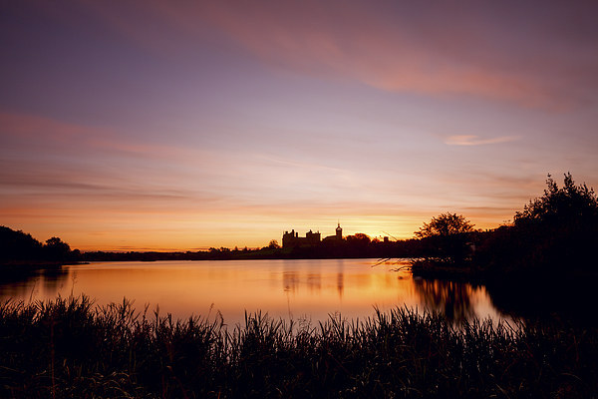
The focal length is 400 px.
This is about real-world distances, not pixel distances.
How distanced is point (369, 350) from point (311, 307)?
87.5 ft

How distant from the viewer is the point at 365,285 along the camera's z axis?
210ft

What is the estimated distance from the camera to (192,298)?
4756cm

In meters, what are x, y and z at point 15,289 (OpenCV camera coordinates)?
(-36.66, 11.66, 51.41)

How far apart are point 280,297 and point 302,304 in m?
7.38

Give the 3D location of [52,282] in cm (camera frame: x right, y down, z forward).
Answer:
(-4087, 1379, 6588)

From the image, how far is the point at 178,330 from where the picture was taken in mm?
13594

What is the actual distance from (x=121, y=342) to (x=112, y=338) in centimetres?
77

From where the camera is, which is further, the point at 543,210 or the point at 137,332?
the point at 543,210

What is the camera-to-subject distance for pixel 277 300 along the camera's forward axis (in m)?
45.3

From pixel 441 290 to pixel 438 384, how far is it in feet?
129

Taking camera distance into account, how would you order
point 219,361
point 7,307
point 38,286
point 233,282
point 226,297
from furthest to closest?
1. point 233,282
2. point 38,286
3. point 226,297
4. point 7,307
5. point 219,361

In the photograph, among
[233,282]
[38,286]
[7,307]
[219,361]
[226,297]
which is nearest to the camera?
[219,361]

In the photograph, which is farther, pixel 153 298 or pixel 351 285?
pixel 351 285

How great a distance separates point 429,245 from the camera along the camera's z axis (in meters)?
46.5

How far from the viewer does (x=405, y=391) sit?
366 inches

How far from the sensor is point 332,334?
1313 centimetres

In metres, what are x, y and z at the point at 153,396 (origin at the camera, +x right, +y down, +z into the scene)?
(-3.71, 5.04, 10.17)

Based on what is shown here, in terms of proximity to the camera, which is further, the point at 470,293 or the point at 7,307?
the point at 470,293

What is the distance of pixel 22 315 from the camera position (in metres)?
16.1

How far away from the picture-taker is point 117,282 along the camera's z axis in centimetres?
7412

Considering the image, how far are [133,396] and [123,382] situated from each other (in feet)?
3.62

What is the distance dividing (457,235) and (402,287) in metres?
10.5
